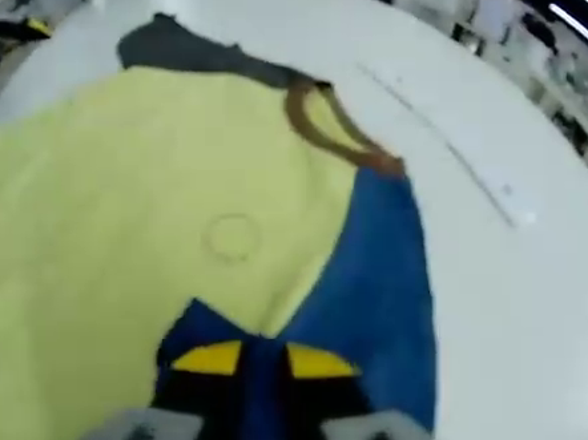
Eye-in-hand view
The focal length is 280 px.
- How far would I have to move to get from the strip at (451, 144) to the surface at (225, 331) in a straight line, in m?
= 0.282
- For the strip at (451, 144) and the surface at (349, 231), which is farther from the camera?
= strip at (451, 144)
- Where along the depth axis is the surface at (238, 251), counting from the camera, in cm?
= 15.2
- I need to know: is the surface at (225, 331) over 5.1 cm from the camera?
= Yes.
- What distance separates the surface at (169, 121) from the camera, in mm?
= 210
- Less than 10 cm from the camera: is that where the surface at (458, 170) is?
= No.
